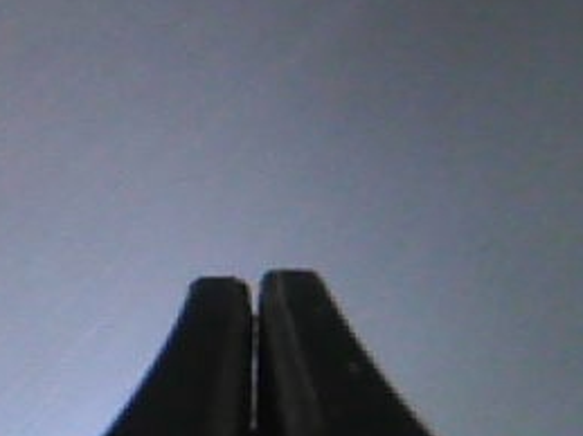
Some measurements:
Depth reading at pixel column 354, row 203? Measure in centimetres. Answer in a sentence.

Pixel column 354, row 203 has a depth from the camera of 21.3 centimetres.

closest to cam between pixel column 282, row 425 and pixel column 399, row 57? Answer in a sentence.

Depth-wise, of pixel column 282, row 425 and pixel column 399, row 57, the nearer is pixel column 282, row 425.

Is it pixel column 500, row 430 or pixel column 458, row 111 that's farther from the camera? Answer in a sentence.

Out of pixel column 500, row 430 and pixel column 458, row 111, the one further from the camera is pixel column 500, row 430.

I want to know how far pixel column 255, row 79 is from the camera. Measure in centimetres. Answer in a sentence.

The camera depth at pixel column 255, row 79 is 19.7 centimetres.

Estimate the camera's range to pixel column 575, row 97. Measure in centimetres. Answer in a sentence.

Along the camera's viewing axis, pixel column 575, row 97 is 20.1 centimetres out.

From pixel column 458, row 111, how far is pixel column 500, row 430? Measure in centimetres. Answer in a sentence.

The straight-line distance between pixel column 458, row 111 and pixel column 500, row 430 is 8.4 centimetres.

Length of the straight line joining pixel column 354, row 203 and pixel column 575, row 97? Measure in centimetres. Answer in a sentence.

The direct distance between pixel column 354, row 203 and pixel column 575, row 97 works out to 4.5 centimetres.

